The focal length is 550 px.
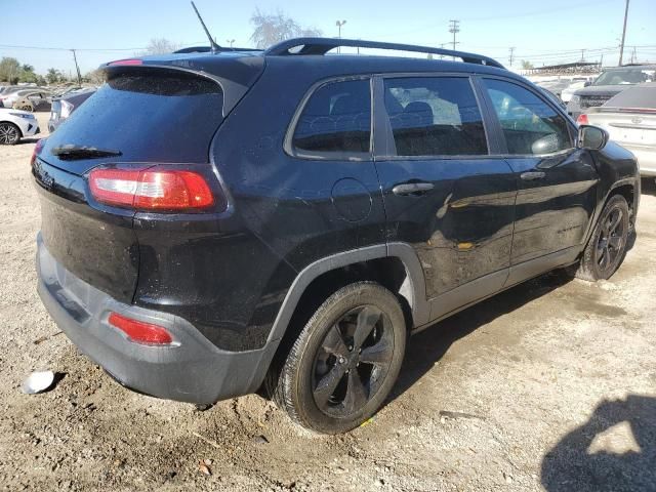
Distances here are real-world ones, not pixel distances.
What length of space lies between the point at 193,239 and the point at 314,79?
3.14 feet

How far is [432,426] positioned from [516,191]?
1500mm

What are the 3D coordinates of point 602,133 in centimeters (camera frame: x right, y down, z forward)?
(198, -81, 397)

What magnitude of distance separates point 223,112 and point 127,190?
0.49 metres

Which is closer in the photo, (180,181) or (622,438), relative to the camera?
(180,181)

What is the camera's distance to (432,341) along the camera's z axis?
3746 mm

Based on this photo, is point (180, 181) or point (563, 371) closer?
point (180, 181)

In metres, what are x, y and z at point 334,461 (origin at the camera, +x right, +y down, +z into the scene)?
(0.03, 1.01, 2.57)

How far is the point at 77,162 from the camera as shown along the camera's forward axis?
7.69ft

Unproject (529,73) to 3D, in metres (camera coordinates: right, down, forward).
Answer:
(23.93, -20.52, 65.44)

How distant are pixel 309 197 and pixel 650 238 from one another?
537 cm

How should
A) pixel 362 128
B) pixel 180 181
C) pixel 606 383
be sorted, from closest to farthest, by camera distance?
pixel 180 181 < pixel 362 128 < pixel 606 383

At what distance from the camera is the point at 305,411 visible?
8.34 ft

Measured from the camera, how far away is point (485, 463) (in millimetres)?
2562

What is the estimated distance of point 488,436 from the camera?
276 centimetres

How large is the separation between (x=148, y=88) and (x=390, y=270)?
1448 millimetres

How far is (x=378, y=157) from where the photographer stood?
2.64 m

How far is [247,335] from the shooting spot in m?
2.23

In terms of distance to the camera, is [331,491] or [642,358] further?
[642,358]

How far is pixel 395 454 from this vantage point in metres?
2.62

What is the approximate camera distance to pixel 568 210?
3904 millimetres

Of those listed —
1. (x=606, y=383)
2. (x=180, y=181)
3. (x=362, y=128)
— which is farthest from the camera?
(x=606, y=383)

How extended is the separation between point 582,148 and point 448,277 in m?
1.76
